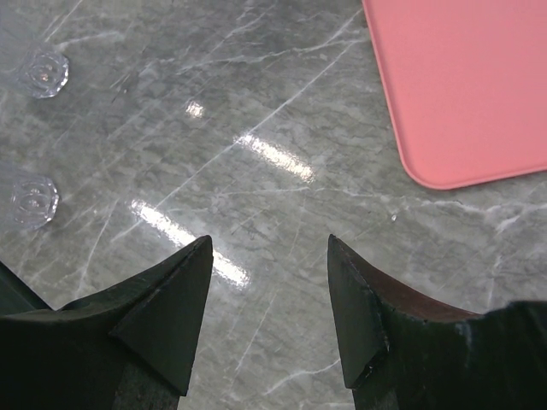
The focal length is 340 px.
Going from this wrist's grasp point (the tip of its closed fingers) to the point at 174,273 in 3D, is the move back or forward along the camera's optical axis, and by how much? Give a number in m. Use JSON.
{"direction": "back", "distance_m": 0.049}

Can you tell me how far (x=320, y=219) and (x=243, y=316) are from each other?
0.119m

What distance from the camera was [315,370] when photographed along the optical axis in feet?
0.994

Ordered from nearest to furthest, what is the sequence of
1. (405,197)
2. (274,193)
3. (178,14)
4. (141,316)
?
(141,316), (405,197), (274,193), (178,14)

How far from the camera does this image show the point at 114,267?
0.365 m

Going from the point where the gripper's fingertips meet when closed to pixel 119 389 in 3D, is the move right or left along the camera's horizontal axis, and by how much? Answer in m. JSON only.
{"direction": "left", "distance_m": 0.028}

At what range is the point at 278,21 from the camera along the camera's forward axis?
0.354m

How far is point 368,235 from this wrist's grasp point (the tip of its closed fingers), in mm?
180

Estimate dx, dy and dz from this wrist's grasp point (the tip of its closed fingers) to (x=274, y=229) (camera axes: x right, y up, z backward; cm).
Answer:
(0.0, -0.7, -17.8)

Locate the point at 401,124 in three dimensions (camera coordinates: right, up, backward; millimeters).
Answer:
(111, 72, -307)

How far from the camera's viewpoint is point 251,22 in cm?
36.2

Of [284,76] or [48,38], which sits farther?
[48,38]

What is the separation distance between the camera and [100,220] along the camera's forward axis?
1.235ft

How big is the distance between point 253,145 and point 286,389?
23.5cm

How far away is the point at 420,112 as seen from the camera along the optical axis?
305mm

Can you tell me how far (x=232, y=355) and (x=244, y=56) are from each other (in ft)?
1.004

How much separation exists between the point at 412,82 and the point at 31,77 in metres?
0.461

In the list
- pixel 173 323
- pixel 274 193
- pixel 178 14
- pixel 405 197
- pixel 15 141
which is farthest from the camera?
pixel 15 141

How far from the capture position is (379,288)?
0.088 metres

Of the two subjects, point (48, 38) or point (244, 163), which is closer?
point (244, 163)

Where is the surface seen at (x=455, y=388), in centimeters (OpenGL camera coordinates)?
(2.4, -2.5, -4.6)

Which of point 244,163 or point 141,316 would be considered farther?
point 244,163

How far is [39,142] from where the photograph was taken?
0.412 m

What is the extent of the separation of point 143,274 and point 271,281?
23.1 cm

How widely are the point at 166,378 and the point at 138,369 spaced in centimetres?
2.0

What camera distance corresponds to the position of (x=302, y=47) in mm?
344

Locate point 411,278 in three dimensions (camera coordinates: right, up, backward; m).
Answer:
(0.115, -0.066, -0.294)
